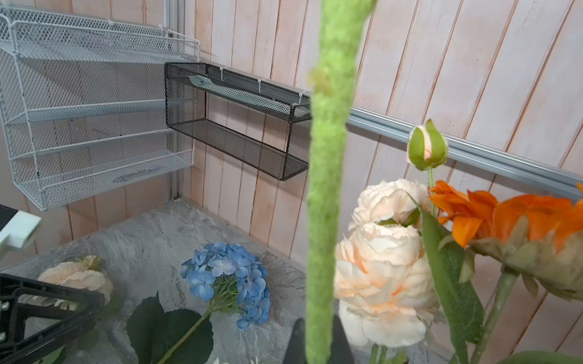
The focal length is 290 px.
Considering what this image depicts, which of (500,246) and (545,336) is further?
(545,336)

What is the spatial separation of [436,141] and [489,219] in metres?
0.07

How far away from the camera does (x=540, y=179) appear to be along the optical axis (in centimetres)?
39.3

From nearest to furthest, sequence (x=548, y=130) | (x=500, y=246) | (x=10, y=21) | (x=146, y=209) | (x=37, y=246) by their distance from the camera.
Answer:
(x=500, y=246)
(x=548, y=130)
(x=10, y=21)
(x=37, y=246)
(x=146, y=209)

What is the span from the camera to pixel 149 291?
0.59 meters

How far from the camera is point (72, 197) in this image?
58.9 centimetres

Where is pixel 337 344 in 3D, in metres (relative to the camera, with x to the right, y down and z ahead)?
(0.013, 0.041, 0.078)

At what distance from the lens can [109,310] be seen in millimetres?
551

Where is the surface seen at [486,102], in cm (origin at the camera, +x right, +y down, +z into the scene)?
(32.3, -12.4, 44.5)

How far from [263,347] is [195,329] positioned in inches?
4.77

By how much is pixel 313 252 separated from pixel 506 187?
1.745ft

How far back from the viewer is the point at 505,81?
42.3cm

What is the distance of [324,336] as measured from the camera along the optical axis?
0.234 feet

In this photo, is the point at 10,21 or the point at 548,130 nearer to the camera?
the point at 548,130

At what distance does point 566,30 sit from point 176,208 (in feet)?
2.97

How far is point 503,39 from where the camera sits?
41.1 centimetres

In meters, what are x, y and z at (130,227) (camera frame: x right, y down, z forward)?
(-0.396, 0.105, 0.753)

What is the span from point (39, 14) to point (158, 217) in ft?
1.54

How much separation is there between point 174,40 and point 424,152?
679mm

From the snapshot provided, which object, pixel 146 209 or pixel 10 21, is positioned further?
pixel 146 209

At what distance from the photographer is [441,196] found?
0.15 meters

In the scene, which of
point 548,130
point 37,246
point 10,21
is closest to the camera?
point 548,130

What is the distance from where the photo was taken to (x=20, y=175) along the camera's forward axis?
0.59 meters
